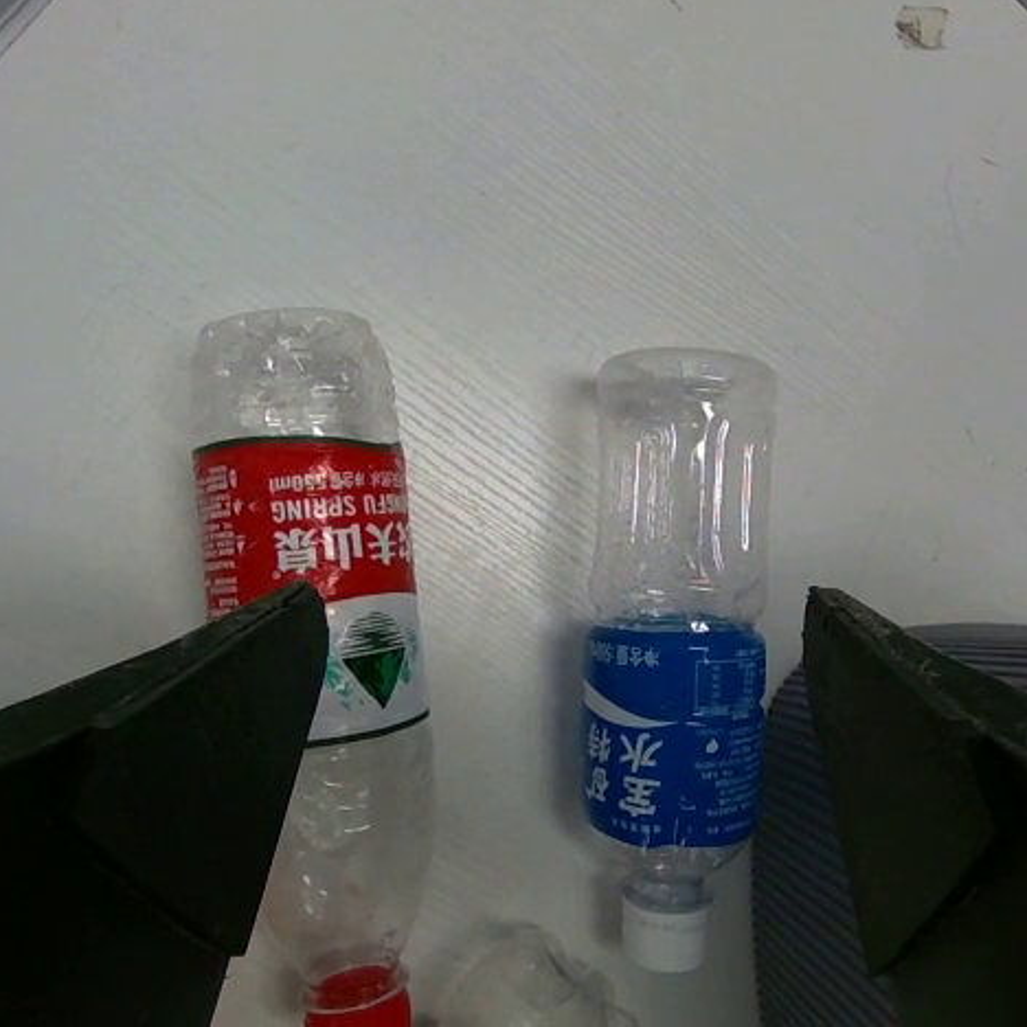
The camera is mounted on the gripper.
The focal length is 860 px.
- estimated depth of the label at (674,696): 271 mm
- the label at (674,696) grip opening: 59 mm
